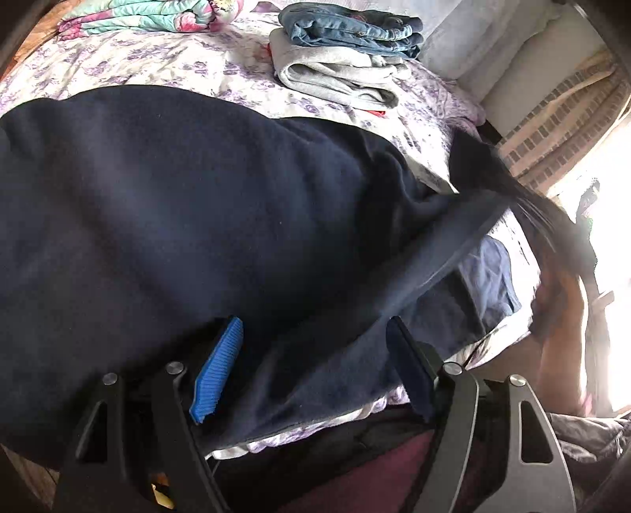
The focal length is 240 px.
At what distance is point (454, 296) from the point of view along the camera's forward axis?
20.8 cm

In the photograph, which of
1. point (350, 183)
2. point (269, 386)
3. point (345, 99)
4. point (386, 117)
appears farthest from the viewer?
point (386, 117)

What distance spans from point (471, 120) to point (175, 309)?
3.617 feet

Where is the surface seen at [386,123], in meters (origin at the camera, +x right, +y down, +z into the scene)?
(0.129, -0.241, 0.368)

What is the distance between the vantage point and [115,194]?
84 millimetres

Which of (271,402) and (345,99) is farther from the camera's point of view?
(345,99)

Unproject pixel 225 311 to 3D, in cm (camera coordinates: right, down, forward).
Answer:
(-4.3, 2.6, 11.2)

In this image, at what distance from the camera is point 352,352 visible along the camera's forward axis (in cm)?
12.3

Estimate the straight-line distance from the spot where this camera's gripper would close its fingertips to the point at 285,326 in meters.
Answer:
0.02

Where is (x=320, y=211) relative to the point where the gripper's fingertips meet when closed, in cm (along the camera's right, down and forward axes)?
(0.5, -6.5, 2.3)

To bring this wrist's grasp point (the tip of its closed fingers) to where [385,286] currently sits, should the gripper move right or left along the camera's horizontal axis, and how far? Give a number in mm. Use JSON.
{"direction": "right", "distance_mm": 39}

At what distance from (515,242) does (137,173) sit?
75.6 cm

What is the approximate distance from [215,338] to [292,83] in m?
0.33

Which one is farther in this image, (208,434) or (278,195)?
(278,195)

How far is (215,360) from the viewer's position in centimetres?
8.0

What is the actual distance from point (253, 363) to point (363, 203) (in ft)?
0.43

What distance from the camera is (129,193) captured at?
0.09 m

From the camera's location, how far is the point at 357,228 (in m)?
0.17

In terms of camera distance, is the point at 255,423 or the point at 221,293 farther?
the point at 221,293

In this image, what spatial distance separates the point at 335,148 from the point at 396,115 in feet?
1.28

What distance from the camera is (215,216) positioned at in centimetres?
11.8

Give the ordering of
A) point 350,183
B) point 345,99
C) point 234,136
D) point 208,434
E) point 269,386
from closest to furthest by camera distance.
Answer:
point 208,434
point 269,386
point 234,136
point 350,183
point 345,99

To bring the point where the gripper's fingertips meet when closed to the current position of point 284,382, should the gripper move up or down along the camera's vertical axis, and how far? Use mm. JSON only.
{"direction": "down", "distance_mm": 24}

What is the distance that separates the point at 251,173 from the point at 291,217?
1.39 inches

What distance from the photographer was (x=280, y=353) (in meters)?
0.11

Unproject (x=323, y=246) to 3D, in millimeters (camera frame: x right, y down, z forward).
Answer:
(6, -8, 151)

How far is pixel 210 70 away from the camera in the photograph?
21.0 centimetres
